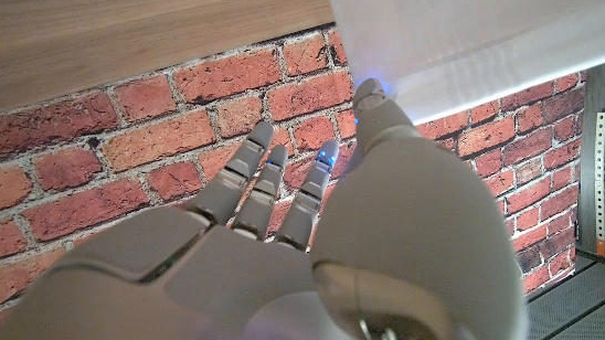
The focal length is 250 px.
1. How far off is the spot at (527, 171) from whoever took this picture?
The camera is 0.703 meters from the spot at (527, 171).
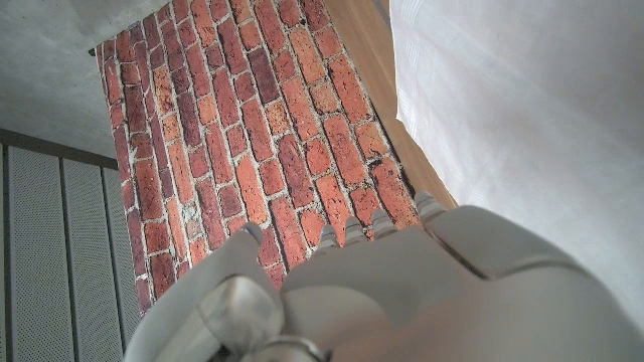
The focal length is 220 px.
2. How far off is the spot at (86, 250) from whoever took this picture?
The camera is 1.232 meters from the spot at (86, 250).
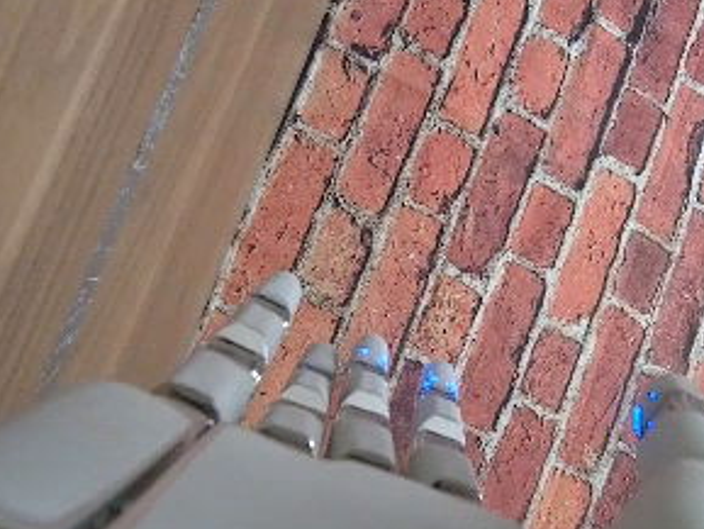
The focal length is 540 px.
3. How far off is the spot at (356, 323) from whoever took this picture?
The camera is 0.606 meters from the spot at (356, 323).
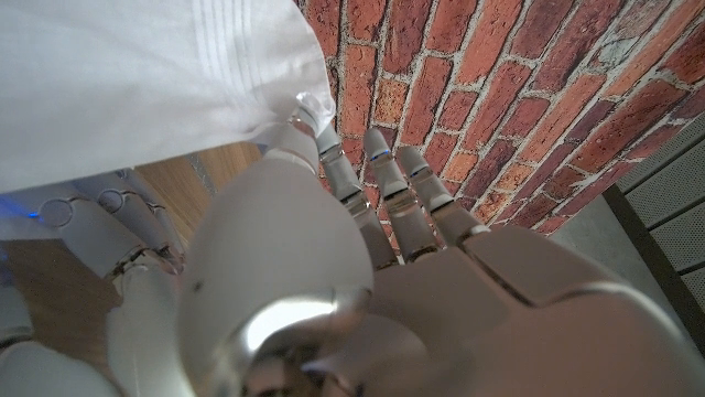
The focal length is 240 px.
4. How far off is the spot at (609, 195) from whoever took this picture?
The camera is 1.299 meters from the spot at (609, 195).
